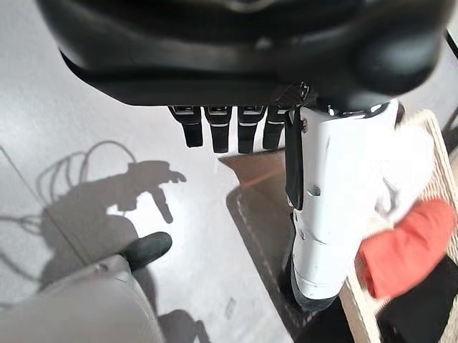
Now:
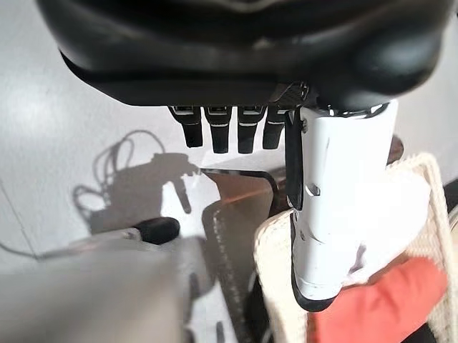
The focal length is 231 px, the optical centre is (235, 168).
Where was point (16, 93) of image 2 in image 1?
[32, 104]
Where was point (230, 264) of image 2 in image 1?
[259, 241]
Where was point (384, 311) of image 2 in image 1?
[415, 245]
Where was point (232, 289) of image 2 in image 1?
[264, 263]
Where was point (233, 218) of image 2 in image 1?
[255, 199]
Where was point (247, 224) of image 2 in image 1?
[268, 203]
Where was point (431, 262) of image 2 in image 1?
[442, 202]
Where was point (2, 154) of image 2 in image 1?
[29, 166]
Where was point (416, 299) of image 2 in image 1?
[437, 231]
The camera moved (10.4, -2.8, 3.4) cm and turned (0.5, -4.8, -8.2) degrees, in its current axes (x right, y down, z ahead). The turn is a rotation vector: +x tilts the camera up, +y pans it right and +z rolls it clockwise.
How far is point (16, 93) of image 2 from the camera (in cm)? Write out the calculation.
In image 1: (32, 104)
Lens distortion: small
With the camera's turn undone = (32, 104) rotated by (-0.5, 4.8, 8.2) degrees = (74, 85)
Shift in x = 74 - 16 = 58 px
Pixels from centre = 74 - 235 = -161 px
Depth = (focal length · move right - pixels from centre · move ahead) / shift = (231 · 10.4 - (-161) · 3.4) / 58 = (2402.4 - (-547.4)) / 58 = 2949.8 / 58 = 50.9 cm
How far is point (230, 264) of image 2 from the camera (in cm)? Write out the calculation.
In image 1: (259, 241)
Lens distortion: small
With the camera's turn undone = (259, 241) rotated by (-0.5, 4.8, 8.2) degrees = (268, 248)
Shift in x = 268 - 230 = 38 px
Pixels from centre = 268 - 235 = 33 px
Depth = (focal length · move right - pixels from centre · move ahead) / shift = (231 · 10.4 - 33 · 3.4) / 38 = (2402.4 - 112.2) / 38 = 2290.2 / 38 = 60.3 cm
